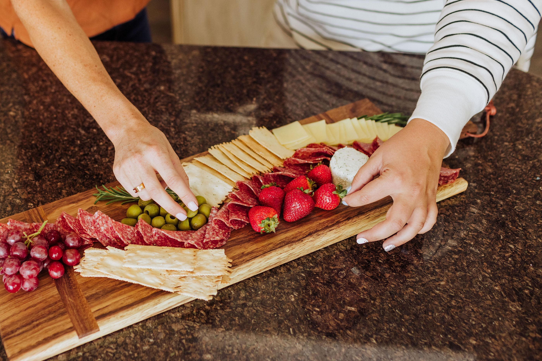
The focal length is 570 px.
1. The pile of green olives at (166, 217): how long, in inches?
4.2 inches
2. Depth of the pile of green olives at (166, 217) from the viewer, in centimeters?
68.6 centimeters
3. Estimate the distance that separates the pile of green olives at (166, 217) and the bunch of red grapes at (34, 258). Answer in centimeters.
16.1 centimeters
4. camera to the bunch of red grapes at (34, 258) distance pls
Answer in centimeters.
62.4 centimeters
